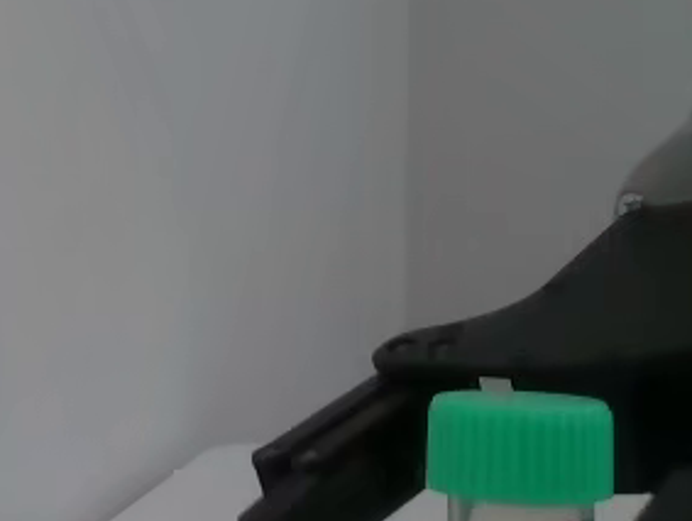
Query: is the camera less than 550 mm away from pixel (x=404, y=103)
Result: No.
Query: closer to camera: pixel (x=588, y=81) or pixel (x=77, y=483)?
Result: Pixel (x=77, y=483).
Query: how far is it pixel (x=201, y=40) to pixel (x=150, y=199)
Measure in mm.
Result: 108 mm.
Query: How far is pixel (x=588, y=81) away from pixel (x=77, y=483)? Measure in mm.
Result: 569 mm.
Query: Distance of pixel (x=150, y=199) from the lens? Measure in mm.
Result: 796 mm.
